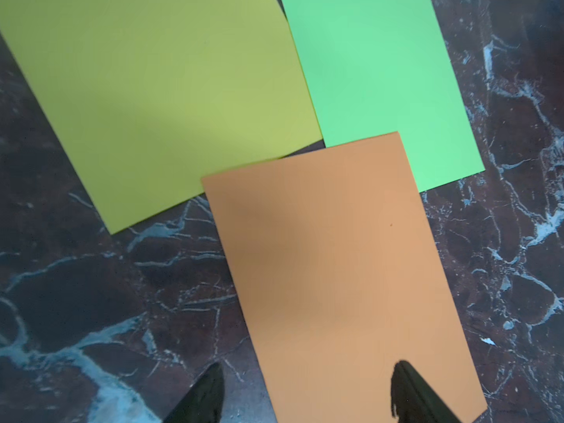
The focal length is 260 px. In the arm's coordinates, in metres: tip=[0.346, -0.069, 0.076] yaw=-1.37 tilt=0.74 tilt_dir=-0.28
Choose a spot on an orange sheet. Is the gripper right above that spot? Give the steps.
Orange sheet: pixel (326, 235)
Going straight down, the gripper lands at: (267, 336)
Offset right in the picture ≈ 0.038 m
Offset up in the picture ≈ 0.056 m
Picture right, in the arm's axes = (cos(yaw), sin(yaw)) = (cos(-1.37), sin(-1.37)) = (0.199, -0.980)
Picture up, in the arm's axes = (-sin(yaw), cos(yaw)) = (0.980, 0.199)
Move = offset right × picture right + offset up × picture up = 0.038 × (0.199, -0.980) + 0.056 × (0.980, 0.199) = (0.062, -0.026) m
Goal = tip + move = (0.346, -0.069) + (0.062, -0.026) = (0.408, -0.095) m
Length of the move = √(0.062² + (-0.026)²) = 0.067 m
Lined up (within 0.02 m)? 0.067 ≥ 0.02, so no
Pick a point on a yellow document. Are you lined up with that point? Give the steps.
Yellow document: pixel (165, 77)
Going straight down, the gripper lands at: (267, 336)
Offset right in the picture ≈ -0.063 m
Offset up in the picture ≈ 0.135 m
Picture right, in the arm's axes = (cos(yaw), sin(yaw)) = (cos(-1.37), sin(-1.37)) = (0.199, -0.980)
Picture up, in the arm's axes = (-sin(yaw), cos(yaw)) = (0.980, 0.199)
Move = offset right × picture right + offset up × picture up = -0.063 × (0.199, -0.980) + 0.135 × (0.980, 0.199) = (0.120, 0.089) m
Goal = tip + move = (0.346, -0.069) + (0.120, 0.089) = (0.466, 0.020) m
Length of the move = √(0.120² + 0.089²) = 0.149 m
Lined up (within 0.02 m)? 0.149 ≥ 0.02, so no
